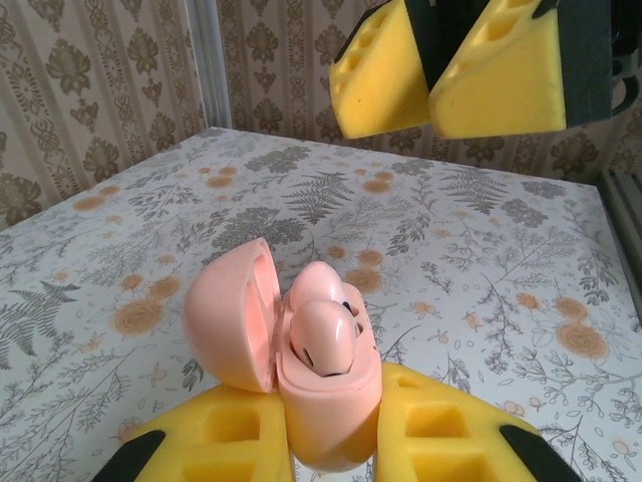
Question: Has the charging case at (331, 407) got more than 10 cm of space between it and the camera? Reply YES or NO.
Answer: NO

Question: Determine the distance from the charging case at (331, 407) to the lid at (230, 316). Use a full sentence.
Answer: Going straight from the charging case at (331, 407) to the lid at (230, 316) covers 2.3 cm.

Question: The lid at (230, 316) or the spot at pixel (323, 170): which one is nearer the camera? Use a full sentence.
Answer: Weighing the lid at (230, 316) against the spot at pixel (323, 170) for camera distance, the nearer is the lid at (230, 316).

